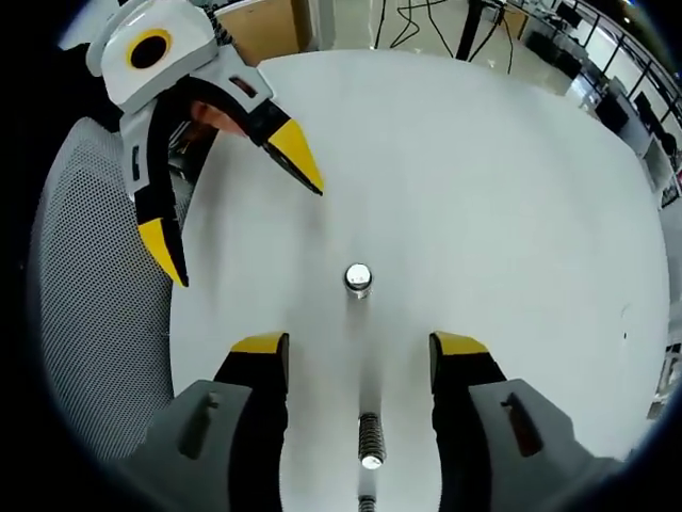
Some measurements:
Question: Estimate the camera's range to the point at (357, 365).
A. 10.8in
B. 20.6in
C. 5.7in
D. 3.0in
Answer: C

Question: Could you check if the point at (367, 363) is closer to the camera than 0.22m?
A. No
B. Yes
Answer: B

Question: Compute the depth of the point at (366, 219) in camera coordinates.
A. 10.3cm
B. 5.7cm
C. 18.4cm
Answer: C

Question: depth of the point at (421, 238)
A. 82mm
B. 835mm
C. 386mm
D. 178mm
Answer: D

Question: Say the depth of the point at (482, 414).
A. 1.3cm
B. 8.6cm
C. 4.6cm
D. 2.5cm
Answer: C

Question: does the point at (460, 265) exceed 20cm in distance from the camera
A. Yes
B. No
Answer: B

